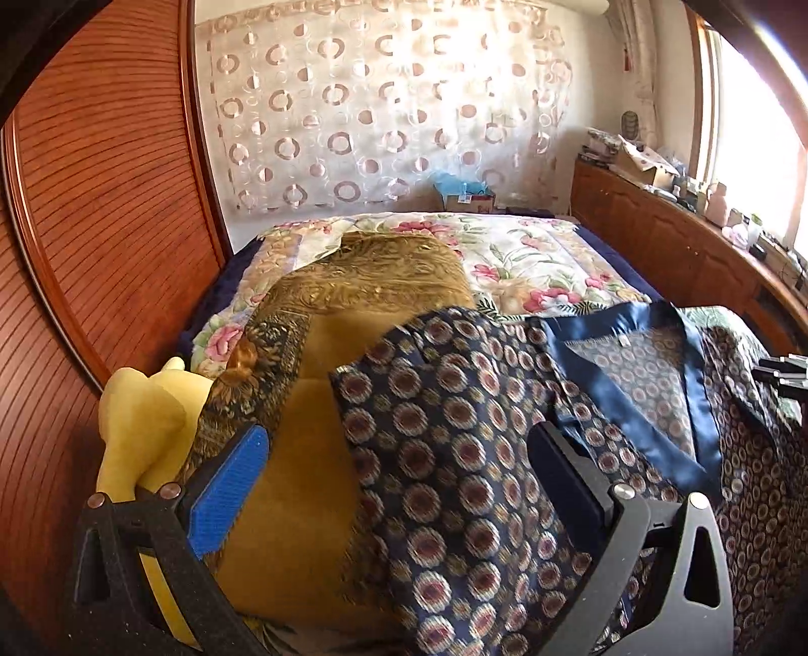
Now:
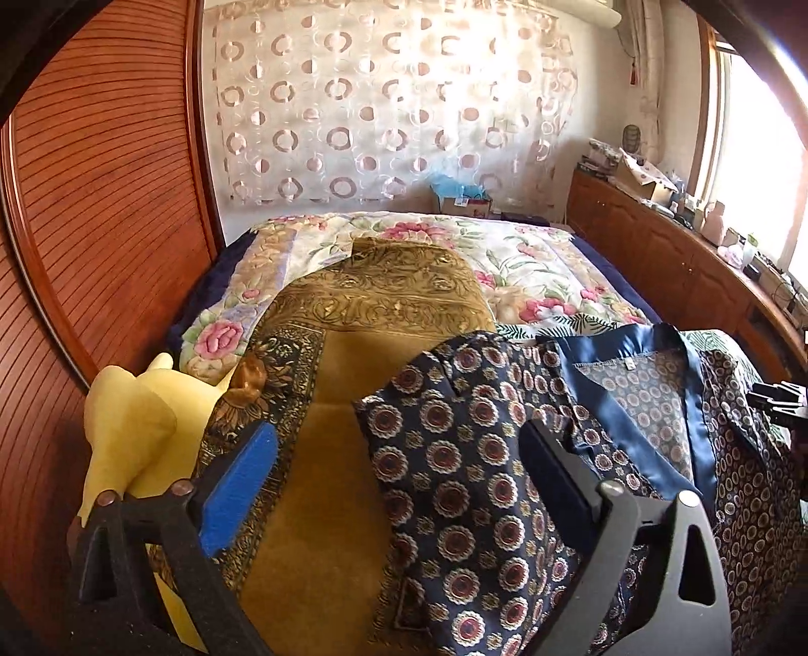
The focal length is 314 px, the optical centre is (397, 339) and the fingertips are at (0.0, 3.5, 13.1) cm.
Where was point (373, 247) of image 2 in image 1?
[359, 240]
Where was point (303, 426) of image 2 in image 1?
[289, 399]
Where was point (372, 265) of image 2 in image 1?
[358, 256]
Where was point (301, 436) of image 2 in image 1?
[286, 408]
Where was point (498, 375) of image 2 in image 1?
[470, 345]
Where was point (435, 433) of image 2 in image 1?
[403, 398]
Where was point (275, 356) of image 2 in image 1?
[265, 339]
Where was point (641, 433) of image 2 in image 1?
[636, 409]
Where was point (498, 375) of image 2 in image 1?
[470, 346]
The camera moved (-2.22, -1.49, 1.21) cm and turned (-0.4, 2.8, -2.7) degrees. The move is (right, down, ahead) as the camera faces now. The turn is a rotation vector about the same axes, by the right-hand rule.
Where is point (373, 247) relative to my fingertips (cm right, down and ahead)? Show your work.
Same point in image 1: (359, 240)
Lens distortion: small
Corrected for the turn = (359, 240) rotated by (0.4, -2.8, 2.7) degrees = (348, 235)
Disparity in x = 348 - 373 = -25 px
Pixels from centre = 348 - 397 = -49 px
Depth = (focal length * move right - pixels from centre * move ahead) / disparity = (314 * (-2.22) - (-49) * 1.21) / (-25) = (-697.08 - (-59.29)) / (-25) = -637.79 / (-25) = 25.5 cm
Right of the camera ~ -2.0 cm
Down from the camera ~ -7.8 cm
From the fingertips = (right, down, depth) - fingertips = (-2.0, -7.8, 25.5) - (0.0, 3.5, 13.1) = (-2.0, -11.3, 12.4) cm
Between the fingers? no
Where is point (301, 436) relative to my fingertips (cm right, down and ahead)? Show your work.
Same point in image 1: (286, 408)
Lens distortion: small
Corrected for the turn = (286, 408) rotated by (0.4, -2.8, 2.7) degrees = (265, 401)
Disparity in x = 265 - 301 = -36 px
Pixels from centre = 265 - 397 = -132 px
Depth = (focal length * move right - pixels from centre * move ahead) / disparity = (314 * (-2.22) - (-132) * 1.21) / (-36) = (-697.08 - (-159.72)) / (-36) = -537.36 / (-36) = 14.9 cm
Right of the camera ~ -4.9 cm
Down from the camera ~ 4.9 cm
From the fingertips = (right, down, depth) - fingertips = (-4.9, 4.9, 14.9) - (0.0, 3.5, 13.1) = (-4.9, 1.4, 1.8) cm
Between the fingers? no
